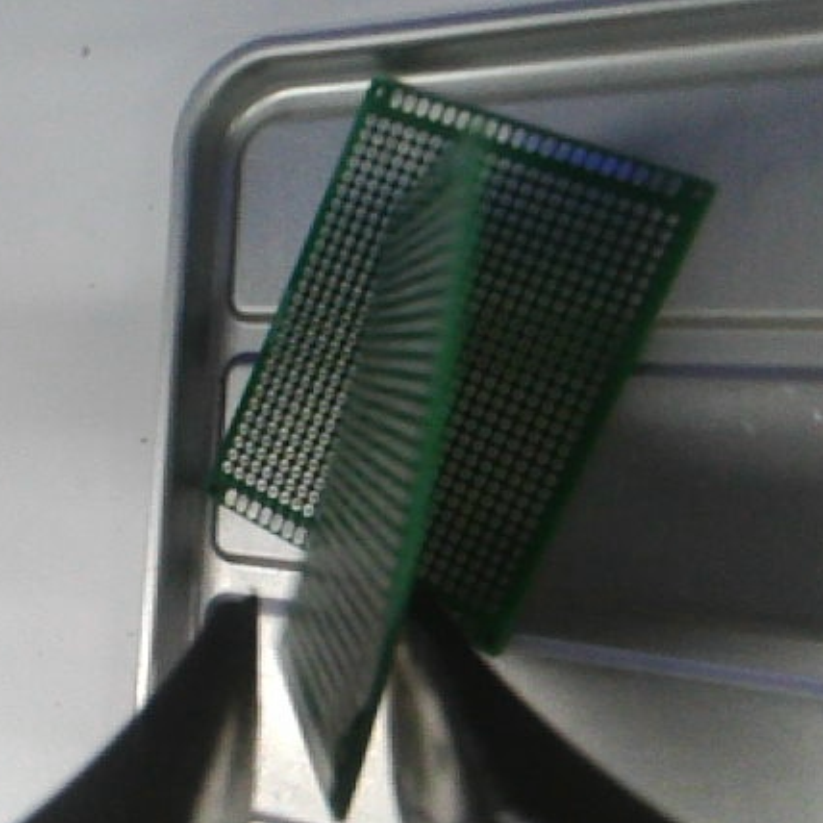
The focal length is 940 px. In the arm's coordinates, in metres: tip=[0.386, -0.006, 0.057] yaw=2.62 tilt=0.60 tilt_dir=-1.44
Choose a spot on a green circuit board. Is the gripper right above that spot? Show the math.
Green circuit board: at (397, 489)
Where the gripper would land: (328, 666)
Gap right in the image ≈ 0.012 m
Gap up in the image ≈ 0.022 m
Image right, in the arm's axes = (cos(yaw), sin(yaw)) = (cos(2.62), sin(2.62)) = (-0.867, 0.498)
Image up, in the arm's axes = (-sin(yaw), cos(yaw)) = (-0.498, -0.867)
Move = gap right × image right + gap up × image up = 0.012 × (-0.867, 0.498) + 0.022 × (-0.498, -0.867) = (-0.021, -0.013) m
Target = tip + move = (0.386, -0.006) + (-0.021, -0.013) = (0.365, -0.019) m
Length of the move = √((-0.021)² + (-0.013)²) = 0.025 m
Lined up (within 0.02 m)? 0.025 ≥ 0.02, so no
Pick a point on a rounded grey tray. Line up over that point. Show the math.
Rounded grey tray: at (199, 199)
Where the gripper would land: (328, 666)
Gap right in the image ≈ -0.041 m
Gap up in the image ≈ 0.078 m
Image right, in the arm's axes = (cos(yaw), sin(yaw)) = (cos(2.62), sin(2.62)) = (-0.867, 0.498)
Image up, in the arm's axes = (-sin(yaw), cos(yaw)) = (-0.498, -0.867)
Move = gap right × image right + gap up × image up = -0.041 × (-0.867, 0.498) + 0.078 × (-0.498, -0.867) = (-0.003, -0.088) m
Target = tip + move = (0.386, -0.006) + (-0.003, -0.088) = (0.383, -0.094) m
Length of the move = √((-0.003)² + (-0.088)²) = 0.088 m
Lined up to begin with (within 0.02 m)? 0.088 ≥ 0.02, so no
